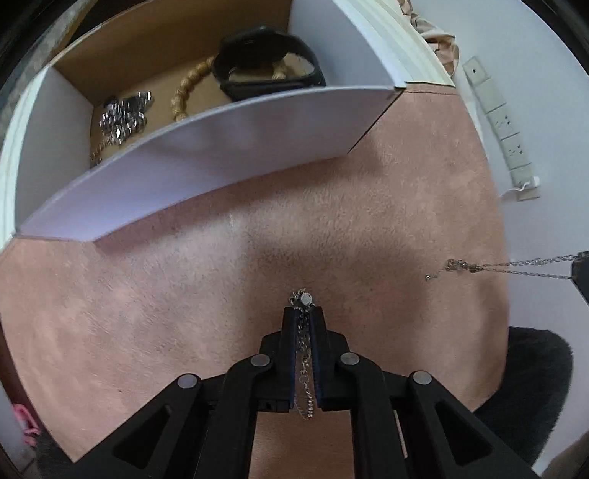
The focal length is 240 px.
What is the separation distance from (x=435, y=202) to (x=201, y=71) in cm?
17.6

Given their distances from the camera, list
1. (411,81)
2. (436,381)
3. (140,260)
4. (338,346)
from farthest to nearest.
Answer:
(411,81)
(140,260)
(338,346)
(436,381)

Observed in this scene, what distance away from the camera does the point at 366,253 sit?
0.125 meters

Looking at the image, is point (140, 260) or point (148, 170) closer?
point (148, 170)

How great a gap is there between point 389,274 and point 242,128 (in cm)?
10.7

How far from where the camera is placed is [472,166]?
0.465 feet

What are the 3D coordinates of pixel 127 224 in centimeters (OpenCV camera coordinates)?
(-9.4, -1.0, 10.8)

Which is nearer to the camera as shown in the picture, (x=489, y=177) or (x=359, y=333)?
(x=359, y=333)

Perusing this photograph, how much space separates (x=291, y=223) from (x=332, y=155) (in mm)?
42

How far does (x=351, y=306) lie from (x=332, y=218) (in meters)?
0.049

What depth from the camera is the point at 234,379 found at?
6.3 centimetres

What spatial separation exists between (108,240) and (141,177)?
7.2 cm

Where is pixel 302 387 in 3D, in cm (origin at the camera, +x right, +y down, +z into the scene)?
(0.4, 8.2, 11.2)

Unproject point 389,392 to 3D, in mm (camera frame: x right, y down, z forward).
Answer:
(31, 50, 61)

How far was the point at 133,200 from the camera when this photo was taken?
8.2 centimetres

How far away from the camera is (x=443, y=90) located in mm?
145

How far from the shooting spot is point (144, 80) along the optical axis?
11.3cm

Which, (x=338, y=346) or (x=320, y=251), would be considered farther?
(x=320, y=251)

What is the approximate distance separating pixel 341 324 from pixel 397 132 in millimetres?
125

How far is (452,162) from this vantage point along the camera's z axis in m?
0.138

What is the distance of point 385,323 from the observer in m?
0.124

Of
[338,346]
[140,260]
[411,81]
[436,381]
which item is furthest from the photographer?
[411,81]

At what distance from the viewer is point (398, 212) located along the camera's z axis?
0.423 ft
